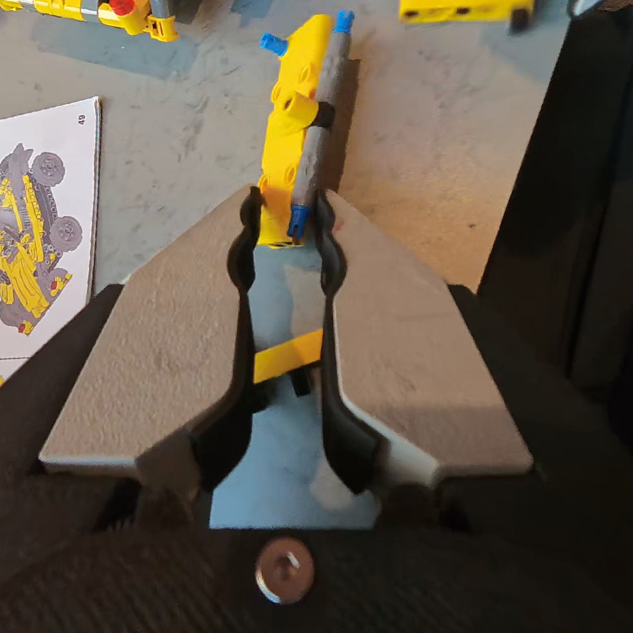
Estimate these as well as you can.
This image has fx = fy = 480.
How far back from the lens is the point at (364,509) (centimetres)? 14.5
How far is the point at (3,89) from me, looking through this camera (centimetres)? 18.7
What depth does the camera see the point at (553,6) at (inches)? 5.3
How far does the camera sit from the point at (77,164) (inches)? 6.8
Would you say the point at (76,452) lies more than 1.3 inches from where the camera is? yep
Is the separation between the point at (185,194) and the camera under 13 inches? yep
